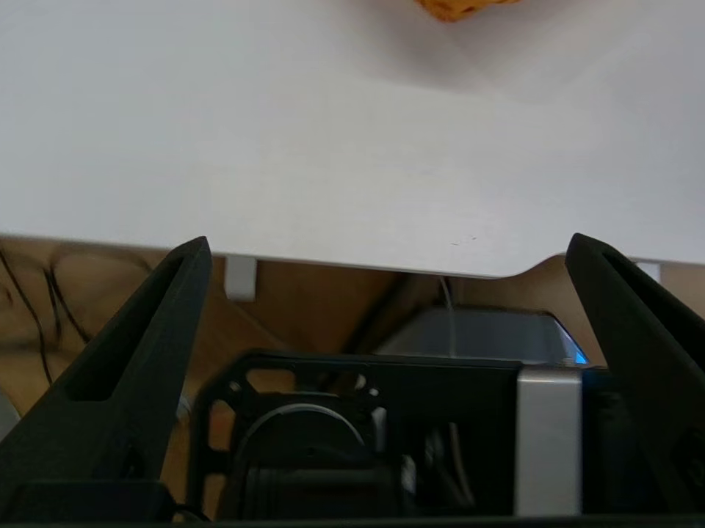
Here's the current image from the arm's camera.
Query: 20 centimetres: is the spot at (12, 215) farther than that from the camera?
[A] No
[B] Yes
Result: [B]
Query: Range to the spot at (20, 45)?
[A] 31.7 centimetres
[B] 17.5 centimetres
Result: [A]
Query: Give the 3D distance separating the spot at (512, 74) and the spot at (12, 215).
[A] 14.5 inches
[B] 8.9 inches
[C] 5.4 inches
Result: [A]
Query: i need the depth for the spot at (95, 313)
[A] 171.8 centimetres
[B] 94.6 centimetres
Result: [B]
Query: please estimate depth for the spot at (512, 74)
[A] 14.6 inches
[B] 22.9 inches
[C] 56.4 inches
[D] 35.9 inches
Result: [A]
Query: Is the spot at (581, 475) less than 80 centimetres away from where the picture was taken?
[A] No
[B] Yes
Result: [B]
